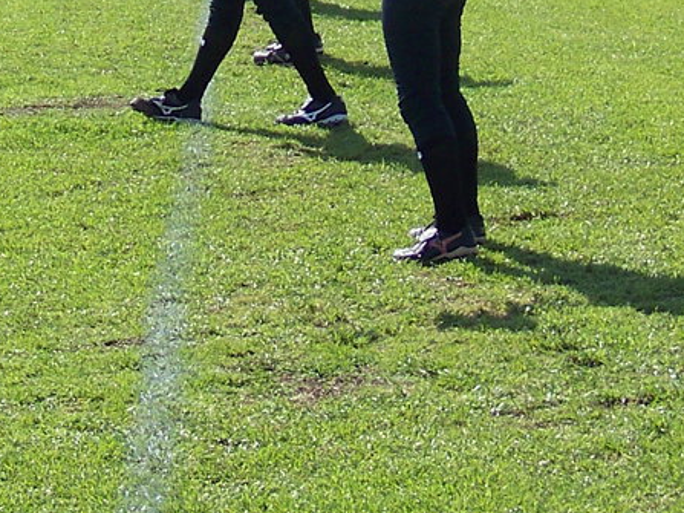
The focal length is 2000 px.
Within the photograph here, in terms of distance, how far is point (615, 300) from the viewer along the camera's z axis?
6.21 metres

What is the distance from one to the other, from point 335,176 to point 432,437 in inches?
118

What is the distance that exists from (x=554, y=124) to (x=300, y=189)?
1489 millimetres

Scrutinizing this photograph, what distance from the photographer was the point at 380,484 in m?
4.76

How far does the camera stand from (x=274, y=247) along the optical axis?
6.95m

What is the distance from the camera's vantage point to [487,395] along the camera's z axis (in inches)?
212

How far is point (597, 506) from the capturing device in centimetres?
460

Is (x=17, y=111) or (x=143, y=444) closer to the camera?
(x=143, y=444)

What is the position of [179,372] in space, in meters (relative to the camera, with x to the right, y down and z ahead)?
(-0.45, 0.32, 5.61)

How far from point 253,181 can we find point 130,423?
2858 millimetres

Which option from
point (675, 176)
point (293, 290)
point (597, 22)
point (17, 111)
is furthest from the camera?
point (597, 22)

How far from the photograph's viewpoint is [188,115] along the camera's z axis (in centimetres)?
910

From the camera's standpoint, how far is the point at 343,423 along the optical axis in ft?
17.0

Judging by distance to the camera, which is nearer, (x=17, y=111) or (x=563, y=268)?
(x=563, y=268)

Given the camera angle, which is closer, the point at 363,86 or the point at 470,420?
the point at 470,420

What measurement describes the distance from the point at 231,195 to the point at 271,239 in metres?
0.72

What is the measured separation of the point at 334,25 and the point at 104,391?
6.40m

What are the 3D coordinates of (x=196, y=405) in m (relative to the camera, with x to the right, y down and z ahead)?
(-0.39, 0.39, 5.33)

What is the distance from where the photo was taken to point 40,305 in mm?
6316

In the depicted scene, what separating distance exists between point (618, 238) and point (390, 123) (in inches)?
86.6

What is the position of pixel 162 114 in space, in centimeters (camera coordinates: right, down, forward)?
(-82, -65, 911)

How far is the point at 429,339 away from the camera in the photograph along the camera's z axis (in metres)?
5.91

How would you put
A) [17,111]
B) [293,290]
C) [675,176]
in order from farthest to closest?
[17,111] > [675,176] > [293,290]
